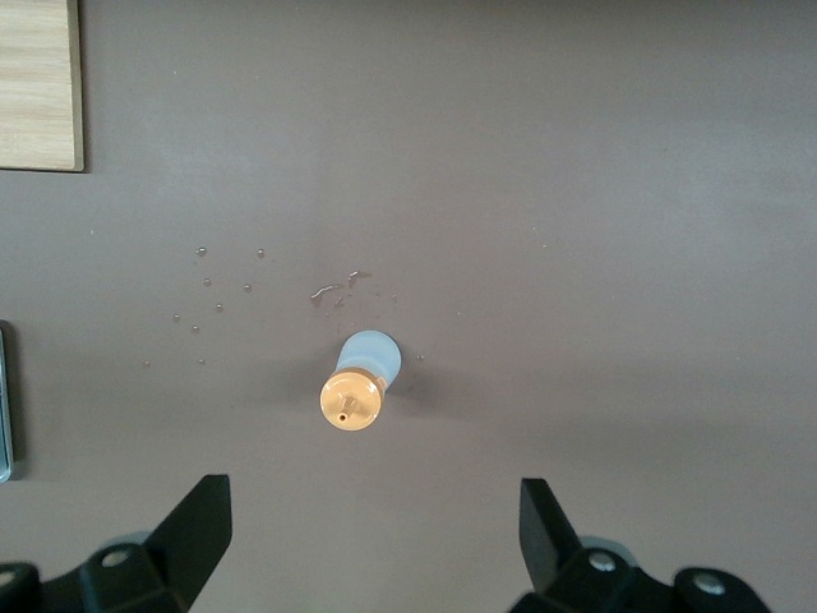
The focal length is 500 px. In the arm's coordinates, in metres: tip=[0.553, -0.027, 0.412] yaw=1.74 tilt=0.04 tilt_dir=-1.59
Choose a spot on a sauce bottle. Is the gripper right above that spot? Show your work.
Sauce bottle: at (361, 383)
Where the gripper would land: (413, 321)
Offset right in the picture ≈ -0.040 m
Offset up in the picture ≈ -0.033 m
Picture right, in the arm's axes = (cos(yaw), sin(yaw)) = (cos(1.74), sin(1.74)) = (-0.168, 0.986)
Picture up, in the arm's axes = (-sin(yaw), cos(yaw)) = (-0.986, -0.168)
Move = offset right × picture right + offset up × picture up = -0.040 × (-0.168, 0.986) + (-0.033) × (-0.986, -0.168) = (0.039, -0.034) m
Target = tip + move = (0.553, -0.027) + (0.039, -0.034) = (0.592, -0.061) m
Distance to move = √(0.039² + (-0.034)²) = 0.052 m
Lined up (within 0.02 m)? 0.052 ≥ 0.02, so no
